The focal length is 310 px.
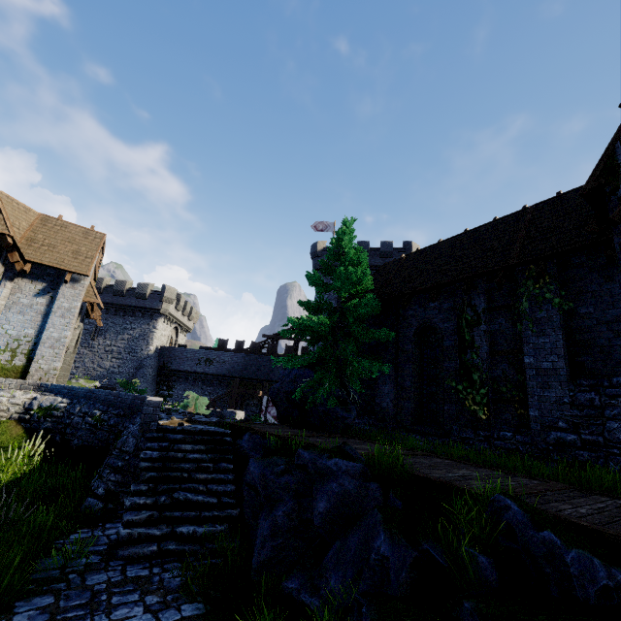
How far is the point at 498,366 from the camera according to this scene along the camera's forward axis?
9.95m

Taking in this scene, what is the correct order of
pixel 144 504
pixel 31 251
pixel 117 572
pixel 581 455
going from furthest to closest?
pixel 31 251 > pixel 581 455 > pixel 144 504 > pixel 117 572

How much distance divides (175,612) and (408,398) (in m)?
9.98

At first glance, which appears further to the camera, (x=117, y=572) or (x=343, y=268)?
(x=343, y=268)

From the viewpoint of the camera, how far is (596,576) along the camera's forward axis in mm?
2492

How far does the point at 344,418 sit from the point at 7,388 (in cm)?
1338

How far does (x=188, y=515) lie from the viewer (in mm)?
6469

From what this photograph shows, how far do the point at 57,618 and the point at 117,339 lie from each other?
3569 cm

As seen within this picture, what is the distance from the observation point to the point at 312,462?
5.27 m

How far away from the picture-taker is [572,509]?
4098mm

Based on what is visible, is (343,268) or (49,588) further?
(343,268)

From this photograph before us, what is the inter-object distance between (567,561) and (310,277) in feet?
38.3

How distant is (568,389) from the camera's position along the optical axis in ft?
26.9

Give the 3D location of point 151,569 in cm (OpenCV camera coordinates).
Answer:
(-272, 444, 533)

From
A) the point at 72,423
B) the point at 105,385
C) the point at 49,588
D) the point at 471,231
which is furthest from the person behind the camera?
the point at 105,385

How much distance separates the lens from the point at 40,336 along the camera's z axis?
14.5 m

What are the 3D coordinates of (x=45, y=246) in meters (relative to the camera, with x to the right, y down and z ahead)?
(-13.10, -3.14, 15.33)

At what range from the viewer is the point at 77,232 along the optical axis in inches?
672

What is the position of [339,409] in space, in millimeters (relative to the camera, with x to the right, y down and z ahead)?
(1026, 3563, 11125)

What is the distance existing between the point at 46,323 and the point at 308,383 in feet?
42.9

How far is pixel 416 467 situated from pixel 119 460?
702 centimetres

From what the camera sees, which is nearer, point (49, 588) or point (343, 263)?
point (49, 588)

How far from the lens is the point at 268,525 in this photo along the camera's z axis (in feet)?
18.1
